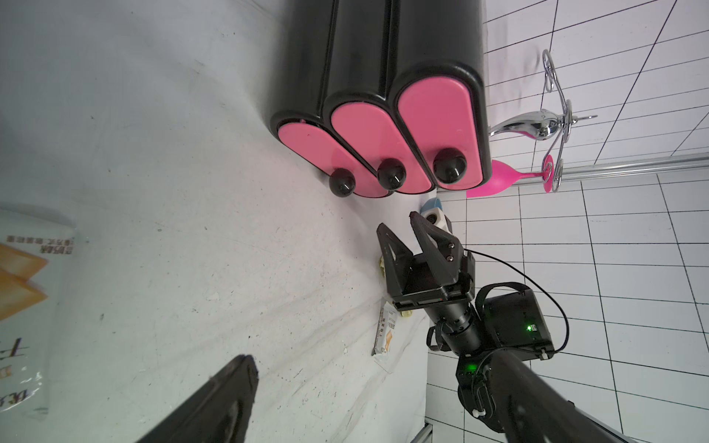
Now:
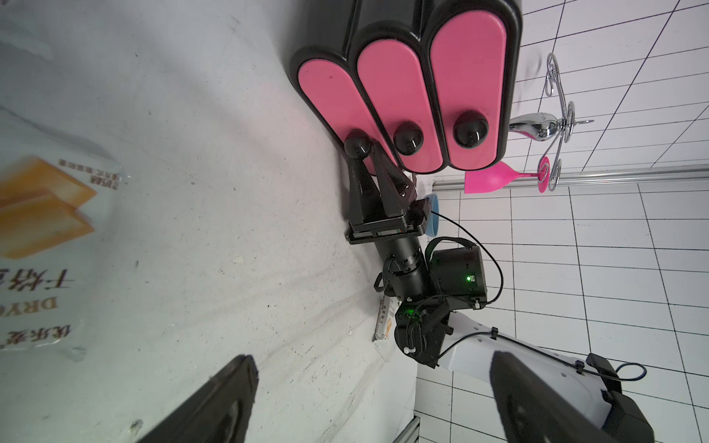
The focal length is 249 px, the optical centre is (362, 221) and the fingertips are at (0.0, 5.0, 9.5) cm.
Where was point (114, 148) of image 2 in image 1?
[72, 211]
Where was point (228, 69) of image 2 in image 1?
[193, 112]
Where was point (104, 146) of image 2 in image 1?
[61, 210]
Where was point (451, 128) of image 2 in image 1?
[432, 163]
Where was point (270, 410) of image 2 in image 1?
[256, 439]
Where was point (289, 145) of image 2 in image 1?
[266, 176]
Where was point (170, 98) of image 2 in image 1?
[131, 151]
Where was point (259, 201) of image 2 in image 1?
[235, 235]
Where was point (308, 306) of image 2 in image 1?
[295, 331]
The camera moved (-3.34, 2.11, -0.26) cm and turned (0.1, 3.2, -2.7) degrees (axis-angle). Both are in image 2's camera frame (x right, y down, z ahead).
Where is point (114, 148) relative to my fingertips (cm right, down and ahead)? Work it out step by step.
Match in image 1: (72, 211)
Lens distortion: small
Without the rotation = (72, 211) rotated by (-0.1, -3.2, 2.7) degrees = (38, 196)
Parallax in x = 38 - 114 = -76 px
Pixels from centre = 38 - 362 = -324 px
Depth = (focal length × move right - pixels from centre × move ahead) / parallax = (249 × (-3.34) - (-324) × (-0.26)) / (-76) = (-831.66 - 84.24) / (-76) = -915.9 / (-76) = 12.1 cm
Right of the camera ≈ -12.2 cm
Down from the camera ≈ -3.3 cm
Offset = (right, down, depth) - fingertips = (-12.2, -3.3, 12.1) - (0.0, 5.0, 9.5) = (-12.2, -8.3, 2.6) cm
Would closing now pinch that exact spot? no
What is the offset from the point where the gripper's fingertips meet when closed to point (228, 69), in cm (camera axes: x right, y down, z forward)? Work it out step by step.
Match in image 1: (193, 112)
Lens distortion: small
Without the rotation = (193, 112) rotated by (-0.1, -3.2, 2.7) degrees = (178, 100)
Parallax in x = 178 - 228 = -50 px
Pixels from centre = 178 - 362 = -184 px
Depth = (focal length × move right - pixels from centre × move ahead) / parallax = (249 × (-3.34) - (-184) × (-0.26)) / (-50) = (-831.66 - 47.84) / (-50) = -879.5 / (-50) = 17.6 cm
Right of the camera ≈ -9.6 cm
Down from the camera ≈ -10.2 cm
Offset = (right, down, depth) - fingertips = (-9.6, -10.2, 17.6) - (0.0, 5.0, 9.5) = (-9.6, -15.2, 8.1) cm
Would closing now pinch that exact spot? no
